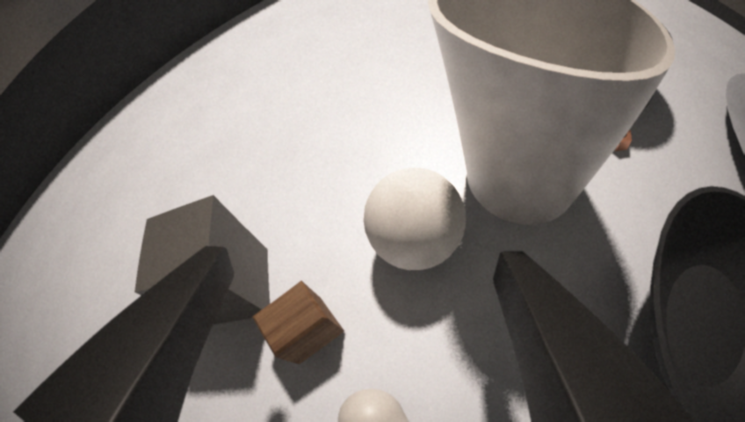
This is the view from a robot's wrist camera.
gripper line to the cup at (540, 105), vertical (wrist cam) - Up: 5cm
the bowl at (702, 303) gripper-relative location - Right: 16cm, down: 3cm, back: 1cm
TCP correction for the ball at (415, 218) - Right: 2cm, up: 0cm
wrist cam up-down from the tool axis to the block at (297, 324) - Down: 3cm
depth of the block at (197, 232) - 12cm
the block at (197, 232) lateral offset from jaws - Left: 7cm
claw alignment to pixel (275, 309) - Left: 4cm, down: 3cm
